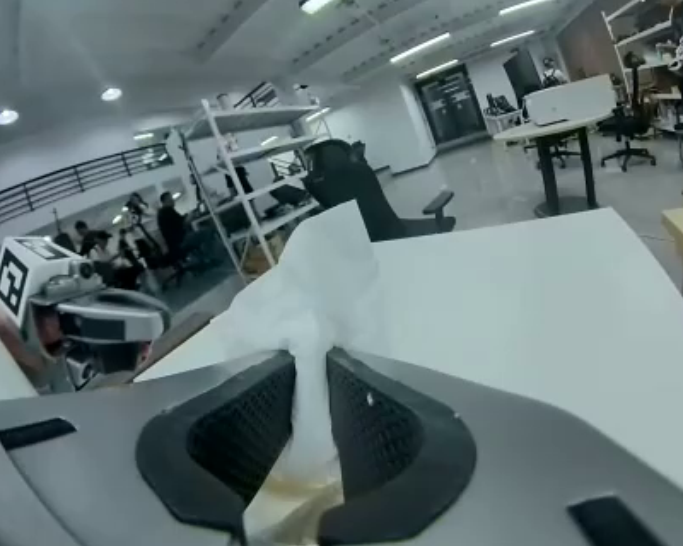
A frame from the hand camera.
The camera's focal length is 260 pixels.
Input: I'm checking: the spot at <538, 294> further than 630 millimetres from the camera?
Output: No.
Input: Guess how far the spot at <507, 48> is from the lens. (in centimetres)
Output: Its depth is about 379.5 centimetres.
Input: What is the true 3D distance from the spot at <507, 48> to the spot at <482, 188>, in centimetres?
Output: About 396.1 centimetres, straight-line.
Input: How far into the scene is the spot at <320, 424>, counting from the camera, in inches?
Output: Roughly 4.3 inches.
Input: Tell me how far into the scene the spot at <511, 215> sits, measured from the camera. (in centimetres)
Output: Roughly 224.3 centimetres.
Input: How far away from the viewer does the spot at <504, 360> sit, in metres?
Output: Its depth is about 0.254 metres.
